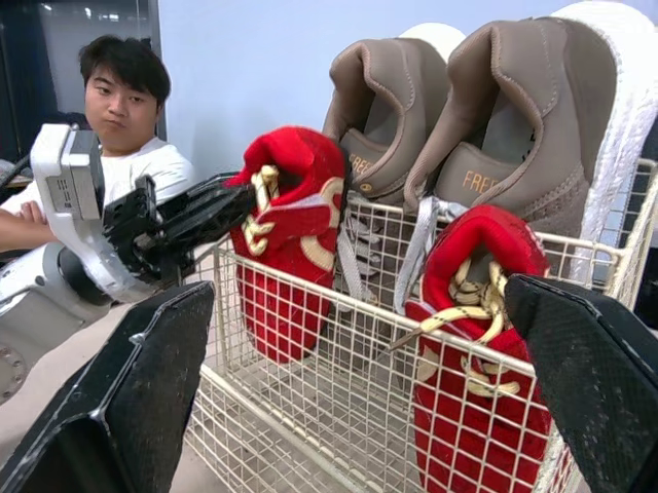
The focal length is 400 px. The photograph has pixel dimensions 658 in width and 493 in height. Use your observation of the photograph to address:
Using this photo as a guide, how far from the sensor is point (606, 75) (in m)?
0.189

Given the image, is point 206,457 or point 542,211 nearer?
point 542,211

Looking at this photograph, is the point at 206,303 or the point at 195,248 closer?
the point at 206,303

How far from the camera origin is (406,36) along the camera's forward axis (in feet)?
0.929

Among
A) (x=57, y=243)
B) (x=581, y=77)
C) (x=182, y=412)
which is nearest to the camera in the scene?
(x=182, y=412)

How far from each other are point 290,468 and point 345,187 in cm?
19.5

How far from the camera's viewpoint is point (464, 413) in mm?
180

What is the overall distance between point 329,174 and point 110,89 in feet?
2.768

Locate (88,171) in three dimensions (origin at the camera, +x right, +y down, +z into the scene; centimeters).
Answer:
(-12.2, -4.1, 20.4)

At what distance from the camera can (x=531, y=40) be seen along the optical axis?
0.182 meters

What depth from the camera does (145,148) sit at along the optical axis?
0.945 metres

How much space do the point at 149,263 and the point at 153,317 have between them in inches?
7.59

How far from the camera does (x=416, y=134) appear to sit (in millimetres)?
257

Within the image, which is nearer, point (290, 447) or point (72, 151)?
point (72, 151)

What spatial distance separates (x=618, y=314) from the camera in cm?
7.1

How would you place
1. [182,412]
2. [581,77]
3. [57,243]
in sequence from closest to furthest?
[182,412] → [581,77] → [57,243]

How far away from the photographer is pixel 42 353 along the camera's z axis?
0.829 feet

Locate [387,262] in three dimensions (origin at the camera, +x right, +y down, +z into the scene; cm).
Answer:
(4.2, 0.8, 28.1)

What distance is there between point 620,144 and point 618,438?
18.9 cm

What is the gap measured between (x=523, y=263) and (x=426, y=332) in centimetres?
4.8

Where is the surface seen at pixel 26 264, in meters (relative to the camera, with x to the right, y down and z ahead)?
(-0.185, 0.008, 0.245)

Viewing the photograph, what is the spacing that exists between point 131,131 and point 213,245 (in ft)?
2.527

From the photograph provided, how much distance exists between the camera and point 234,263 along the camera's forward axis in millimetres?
291
